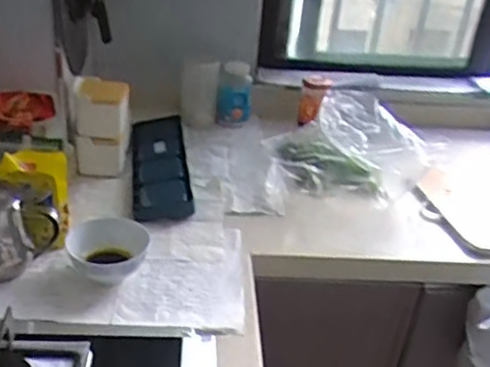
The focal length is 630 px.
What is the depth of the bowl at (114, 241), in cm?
95.7
